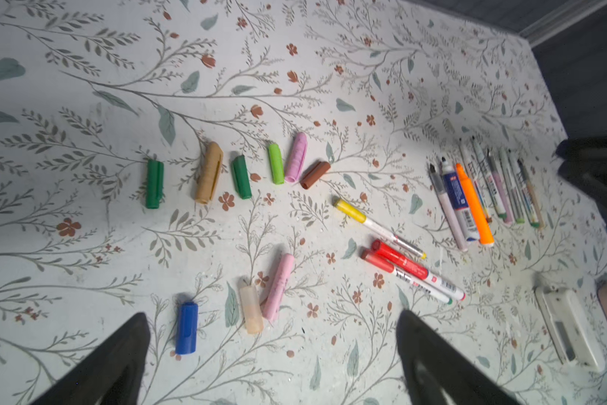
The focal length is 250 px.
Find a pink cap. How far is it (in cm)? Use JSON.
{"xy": [294, 163], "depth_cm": 27.7}
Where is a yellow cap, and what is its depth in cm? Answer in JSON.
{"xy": [341, 205], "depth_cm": 28.8}
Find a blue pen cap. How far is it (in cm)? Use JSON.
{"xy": [186, 345], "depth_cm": 19.6}
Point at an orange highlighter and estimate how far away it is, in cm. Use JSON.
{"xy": [472, 198], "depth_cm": 37.9}
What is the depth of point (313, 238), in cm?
27.6
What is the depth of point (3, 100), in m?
0.201
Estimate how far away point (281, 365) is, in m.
0.231
